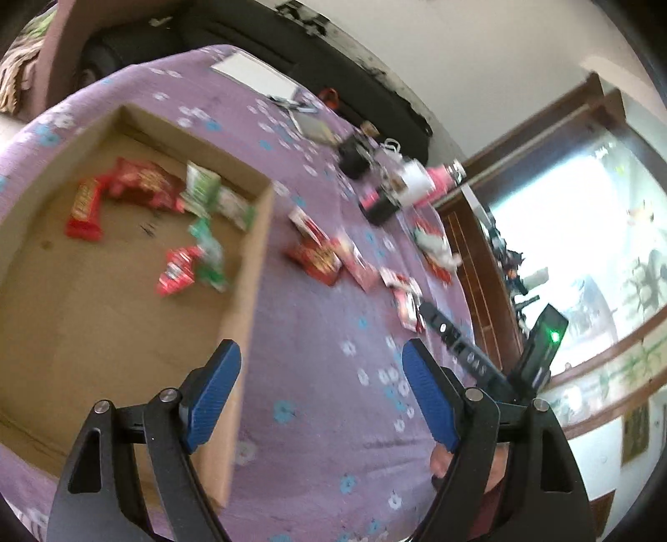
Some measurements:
Query: Hey, which is nearer the camera, the cardboard box located at (246, 267) or the spot at (186, 295)? Answer in a sentence.
Result: Between the cardboard box located at (246, 267) and the spot at (186, 295), the one more in the foreground is the spot at (186, 295).
Query: what depth is the spot at (116, 286) at
Answer in a sentence.
Result: The camera's distance to the spot at (116, 286) comes out to 14.4 cm.
Query: What's the camera's distance to the purple cloth located at (317, 334)? Answer in a sentence.
Result: From the lens, the purple cloth located at (317, 334) is about 26.2 cm away.
